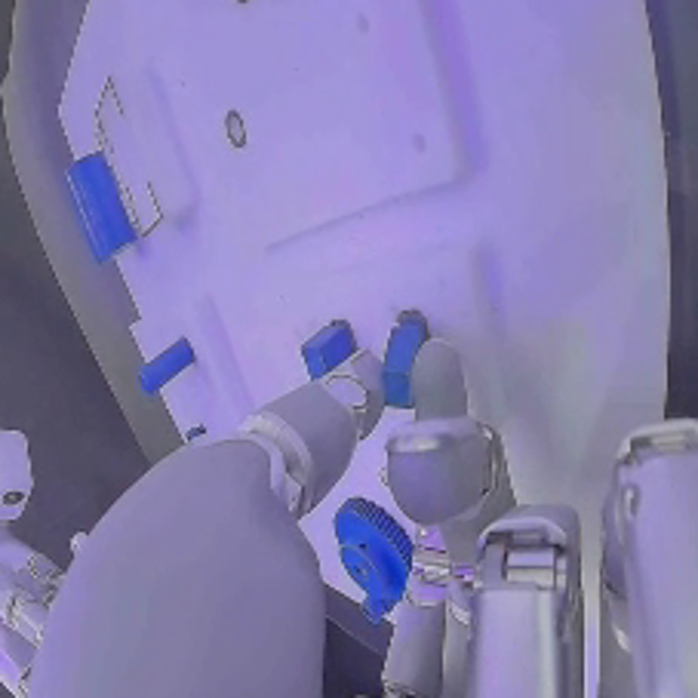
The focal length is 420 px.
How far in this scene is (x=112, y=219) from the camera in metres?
0.27

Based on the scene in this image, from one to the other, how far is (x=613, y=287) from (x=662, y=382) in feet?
0.08

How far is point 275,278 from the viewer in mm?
190

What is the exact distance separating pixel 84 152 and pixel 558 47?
13.67 inches

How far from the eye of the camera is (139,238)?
0.28 metres

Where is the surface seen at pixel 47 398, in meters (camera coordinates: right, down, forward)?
(-0.789, 0.064, 0.941)

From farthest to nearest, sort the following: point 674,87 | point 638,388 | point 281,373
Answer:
point 281,373, point 638,388, point 674,87

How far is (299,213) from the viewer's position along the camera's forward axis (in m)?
0.15

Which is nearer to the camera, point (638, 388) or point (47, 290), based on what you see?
point (638, 388)

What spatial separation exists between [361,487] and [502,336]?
0.13m

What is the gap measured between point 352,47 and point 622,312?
0.09m

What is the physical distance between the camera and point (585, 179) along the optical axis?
9.0 centimetres

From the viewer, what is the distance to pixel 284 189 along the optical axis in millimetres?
152

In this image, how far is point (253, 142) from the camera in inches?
6.08

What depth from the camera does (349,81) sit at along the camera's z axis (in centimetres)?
11.6

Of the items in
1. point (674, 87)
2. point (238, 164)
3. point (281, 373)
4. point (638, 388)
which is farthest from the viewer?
point (281, 373)

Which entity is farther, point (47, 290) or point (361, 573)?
point (47, 290)

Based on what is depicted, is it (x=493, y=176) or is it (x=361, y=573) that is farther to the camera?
(x=361, y=573)

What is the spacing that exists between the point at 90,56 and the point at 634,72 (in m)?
0.30

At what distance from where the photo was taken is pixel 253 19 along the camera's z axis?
0.13 meters

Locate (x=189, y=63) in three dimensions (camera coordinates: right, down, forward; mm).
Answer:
(-69, -102, 167)

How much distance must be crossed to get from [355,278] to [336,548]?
0.617 ft

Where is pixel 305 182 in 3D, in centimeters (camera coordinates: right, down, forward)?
(-1.5, -4.7, 14.4)
